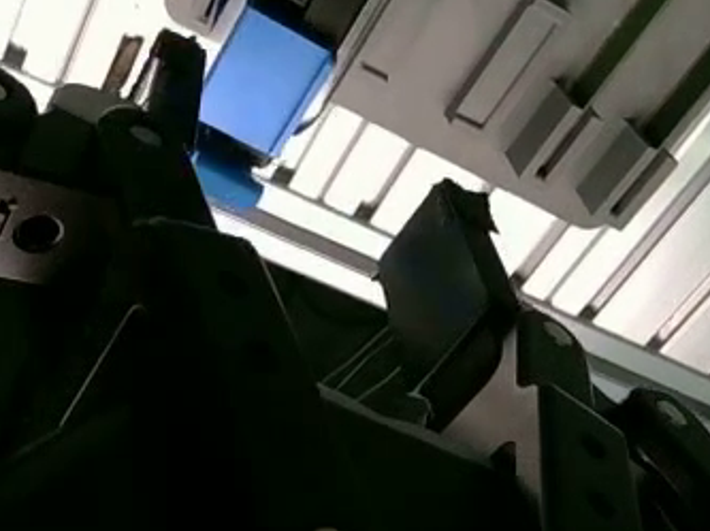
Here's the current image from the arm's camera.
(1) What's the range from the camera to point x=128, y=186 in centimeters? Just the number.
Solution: 10.0
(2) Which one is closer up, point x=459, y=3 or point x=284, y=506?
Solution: point x=284, y=506
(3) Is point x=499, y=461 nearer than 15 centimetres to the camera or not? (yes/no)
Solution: Yes
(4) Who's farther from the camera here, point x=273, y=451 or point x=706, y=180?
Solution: point x=706, y=180
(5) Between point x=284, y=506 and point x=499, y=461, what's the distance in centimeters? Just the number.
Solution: 3.7
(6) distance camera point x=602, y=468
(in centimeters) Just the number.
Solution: 9.6
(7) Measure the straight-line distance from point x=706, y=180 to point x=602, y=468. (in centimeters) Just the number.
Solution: 30.8
